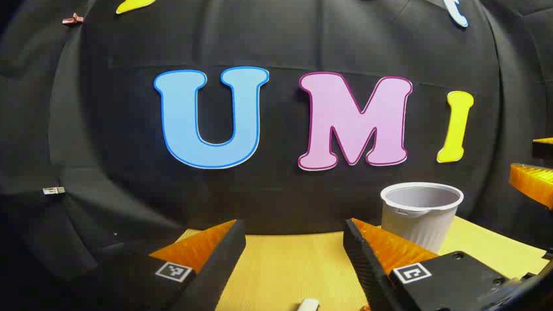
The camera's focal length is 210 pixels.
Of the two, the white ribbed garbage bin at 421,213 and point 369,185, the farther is point 369,185.
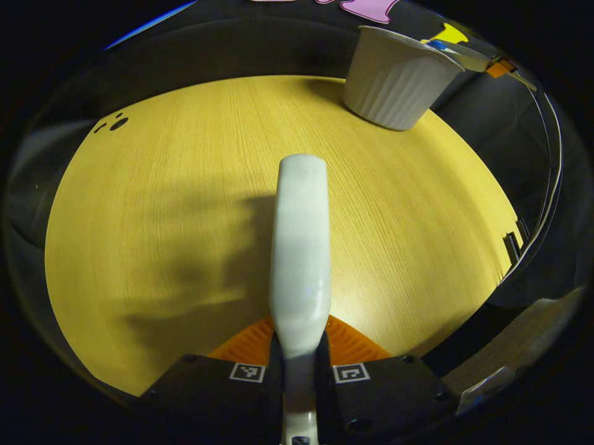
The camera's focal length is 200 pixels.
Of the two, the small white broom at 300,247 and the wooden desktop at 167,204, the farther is the wooden desktop.
